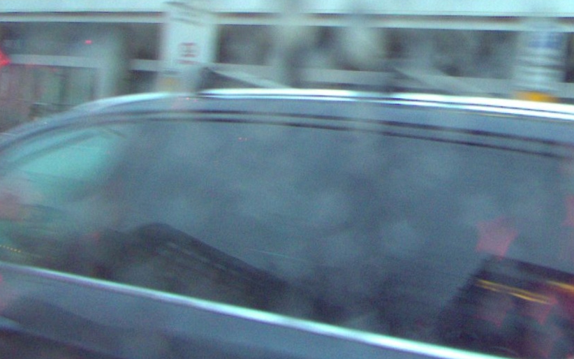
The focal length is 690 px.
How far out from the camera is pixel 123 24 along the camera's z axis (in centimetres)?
1465

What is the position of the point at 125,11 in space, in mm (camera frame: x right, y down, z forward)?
(-3044, -3163, 14596)

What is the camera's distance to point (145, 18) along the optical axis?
14623mm

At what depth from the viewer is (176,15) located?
14.7 meters

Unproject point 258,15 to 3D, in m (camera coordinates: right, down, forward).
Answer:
(-0.53, -3.36, 15.16)

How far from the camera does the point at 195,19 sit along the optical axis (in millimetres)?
14987

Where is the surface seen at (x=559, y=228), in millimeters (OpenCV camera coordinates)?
(555, 97, 1329)

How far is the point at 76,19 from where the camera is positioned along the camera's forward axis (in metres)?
14.4

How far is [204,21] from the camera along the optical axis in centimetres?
1515

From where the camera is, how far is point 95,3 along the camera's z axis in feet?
47.4

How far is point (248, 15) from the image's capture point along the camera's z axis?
15.0 metres

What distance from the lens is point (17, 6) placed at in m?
22.0
